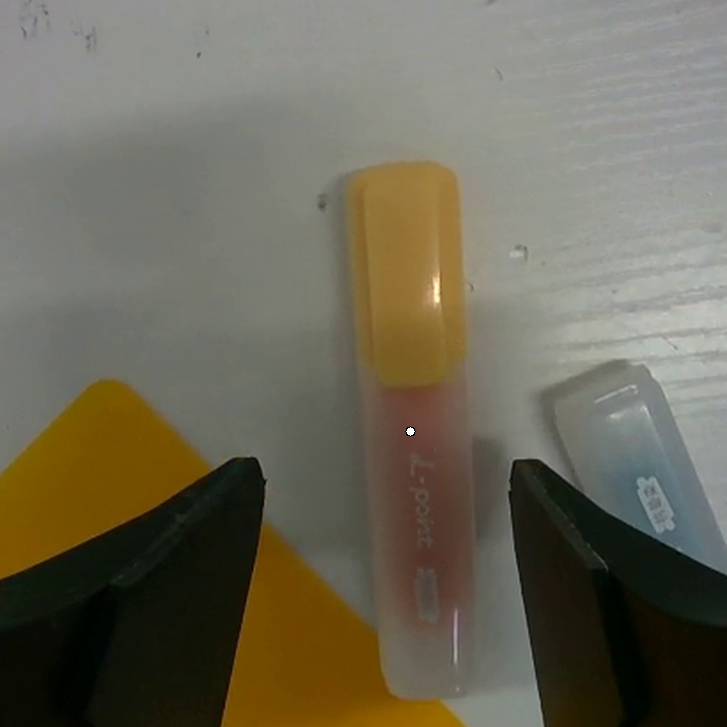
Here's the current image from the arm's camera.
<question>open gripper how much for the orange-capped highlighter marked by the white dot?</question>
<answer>Around 2.3 cm across.</answer>
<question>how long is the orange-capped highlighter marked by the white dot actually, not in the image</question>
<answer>close to 11.7 cm</answer>
